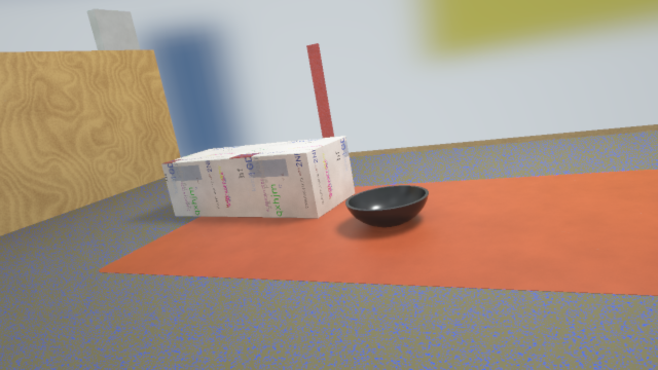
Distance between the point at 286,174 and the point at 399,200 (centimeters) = 13 centimeters
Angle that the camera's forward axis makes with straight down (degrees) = 77°
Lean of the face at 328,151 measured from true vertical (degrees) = 0°
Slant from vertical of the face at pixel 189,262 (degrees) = 90°
